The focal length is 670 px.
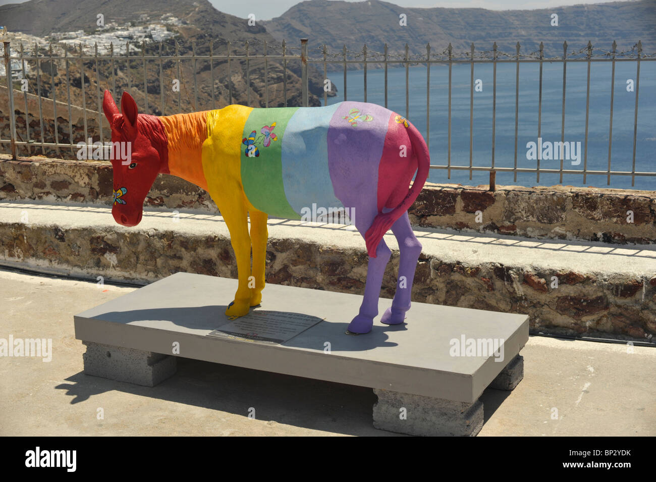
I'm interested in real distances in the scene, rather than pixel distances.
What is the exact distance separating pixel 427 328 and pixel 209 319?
4.75ft

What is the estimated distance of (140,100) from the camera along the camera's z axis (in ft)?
46.2

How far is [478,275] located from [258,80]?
1238 cm

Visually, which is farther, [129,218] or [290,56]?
[290,56]

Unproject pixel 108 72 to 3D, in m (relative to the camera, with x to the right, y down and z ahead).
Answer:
(-4.91, -3.75, 15.05)

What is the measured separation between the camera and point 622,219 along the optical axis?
577cm

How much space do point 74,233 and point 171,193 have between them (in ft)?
3.81

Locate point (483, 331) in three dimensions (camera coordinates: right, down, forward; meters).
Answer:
(0.97, 0.56, 4.18)

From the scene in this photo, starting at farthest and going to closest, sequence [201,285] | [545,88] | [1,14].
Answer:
[545,88]
[1,14]
[201,285]

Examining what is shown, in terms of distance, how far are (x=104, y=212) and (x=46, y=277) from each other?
37.1 inches

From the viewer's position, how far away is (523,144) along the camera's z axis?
727 inches

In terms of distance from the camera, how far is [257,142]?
4129 millimetres

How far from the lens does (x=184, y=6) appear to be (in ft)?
79.9

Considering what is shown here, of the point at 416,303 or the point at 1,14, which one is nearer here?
the point at 416,303

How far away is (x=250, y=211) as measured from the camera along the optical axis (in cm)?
459

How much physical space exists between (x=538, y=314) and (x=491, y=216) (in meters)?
1.24

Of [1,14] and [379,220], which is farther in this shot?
[1,14]

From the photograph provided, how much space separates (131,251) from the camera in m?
6.82

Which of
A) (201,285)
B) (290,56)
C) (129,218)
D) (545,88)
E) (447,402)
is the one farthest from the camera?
(545,88)

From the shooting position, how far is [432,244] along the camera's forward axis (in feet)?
19.6

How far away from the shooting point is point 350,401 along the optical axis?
434cm

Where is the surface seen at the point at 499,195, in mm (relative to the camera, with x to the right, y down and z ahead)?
(1578, -417, 6191)
